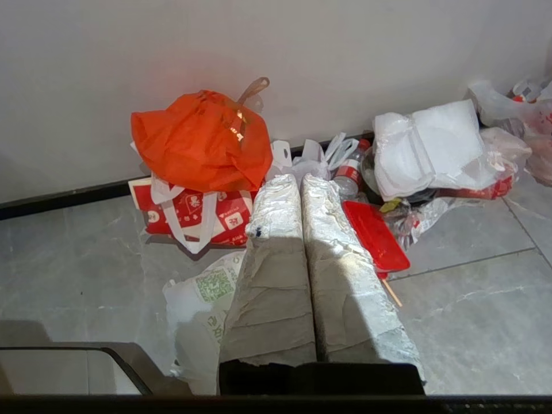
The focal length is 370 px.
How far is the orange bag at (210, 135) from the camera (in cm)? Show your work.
Real size ≈ 23.3 cm
Opposite edges: (133, 138), (267, 133)
Size in the image = √((267 − 133)² + (138 − 133)²) = 134 px
Depth = focal length × real size / size in the image = 370 × 23.3 / 134 = 64.3 cm
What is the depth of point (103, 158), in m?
0.823
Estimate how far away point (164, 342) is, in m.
0.713
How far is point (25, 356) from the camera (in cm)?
46.5
